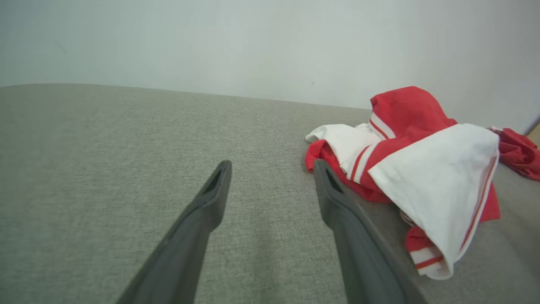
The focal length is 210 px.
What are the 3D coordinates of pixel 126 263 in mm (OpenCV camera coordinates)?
(-88, 64, 123)

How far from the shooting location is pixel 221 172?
95 millimetres

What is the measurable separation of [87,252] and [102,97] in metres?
0.243

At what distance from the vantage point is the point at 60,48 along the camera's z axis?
39.5cm

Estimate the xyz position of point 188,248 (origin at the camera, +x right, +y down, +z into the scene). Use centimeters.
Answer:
(-2.6, 2.8, 6.5)

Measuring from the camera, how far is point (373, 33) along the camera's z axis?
53.2 cm

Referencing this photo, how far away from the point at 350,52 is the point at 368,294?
0.623 m

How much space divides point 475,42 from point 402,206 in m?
0.827

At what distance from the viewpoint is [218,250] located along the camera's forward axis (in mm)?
140

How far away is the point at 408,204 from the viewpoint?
15.6 centimetres

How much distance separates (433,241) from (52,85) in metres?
0.529

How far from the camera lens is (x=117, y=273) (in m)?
0.118

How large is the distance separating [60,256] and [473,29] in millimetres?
1003

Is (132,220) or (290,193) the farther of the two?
(290,193)

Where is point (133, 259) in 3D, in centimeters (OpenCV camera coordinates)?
(-8.5, 6.2, 12.5)

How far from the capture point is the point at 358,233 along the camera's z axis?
0.222 ft

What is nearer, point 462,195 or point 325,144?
point 462,195

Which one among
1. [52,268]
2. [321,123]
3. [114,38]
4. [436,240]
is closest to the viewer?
[52,268]

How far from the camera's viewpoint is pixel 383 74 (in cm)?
60.1

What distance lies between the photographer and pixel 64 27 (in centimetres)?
37.9

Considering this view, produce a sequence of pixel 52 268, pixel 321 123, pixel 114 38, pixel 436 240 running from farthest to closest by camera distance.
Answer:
pixel 114 38
pixel 321 123
pixel 436 240
pixel 52 268

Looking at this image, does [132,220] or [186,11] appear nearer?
[132,220]

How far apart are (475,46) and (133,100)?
967mm
